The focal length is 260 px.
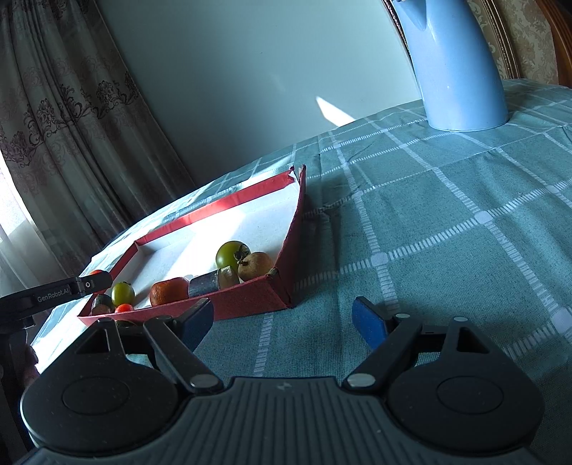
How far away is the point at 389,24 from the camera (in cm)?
66.1

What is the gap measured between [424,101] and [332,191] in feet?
0.789

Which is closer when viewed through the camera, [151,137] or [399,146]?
[399,146]

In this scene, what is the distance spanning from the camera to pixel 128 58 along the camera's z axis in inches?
40.34

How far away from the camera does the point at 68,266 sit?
0.781 m

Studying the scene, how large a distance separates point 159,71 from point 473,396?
1.483 metres

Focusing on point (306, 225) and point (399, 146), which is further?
point (399, 146)

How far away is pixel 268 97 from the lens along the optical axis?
3.293 feet

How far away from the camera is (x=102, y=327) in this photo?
7.5cm

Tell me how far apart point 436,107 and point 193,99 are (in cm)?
112.5

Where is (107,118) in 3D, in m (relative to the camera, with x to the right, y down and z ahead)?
(-0.858, -0.588, 1.011)

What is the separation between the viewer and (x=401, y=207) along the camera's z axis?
222mm

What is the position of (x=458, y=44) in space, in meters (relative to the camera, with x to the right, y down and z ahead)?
(0.231, -0.255, 0.224)

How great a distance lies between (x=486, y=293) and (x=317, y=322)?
0.355 feet

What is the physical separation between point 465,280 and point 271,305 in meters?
0.132

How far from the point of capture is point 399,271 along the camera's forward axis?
6.61 inches

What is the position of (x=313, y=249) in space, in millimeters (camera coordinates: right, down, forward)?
(27, 10, 234)

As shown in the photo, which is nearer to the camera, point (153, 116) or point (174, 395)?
point (174, 395)

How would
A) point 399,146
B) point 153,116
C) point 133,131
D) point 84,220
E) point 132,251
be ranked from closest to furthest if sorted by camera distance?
point 399,146
point 132,251
point 84,220
point 133,131
point 153,116

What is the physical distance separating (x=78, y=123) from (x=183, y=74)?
0.542 meters

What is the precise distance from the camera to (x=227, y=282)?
206 mm

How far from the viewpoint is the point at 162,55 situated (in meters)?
0.990

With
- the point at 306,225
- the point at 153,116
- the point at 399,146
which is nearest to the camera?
the point at 306,225
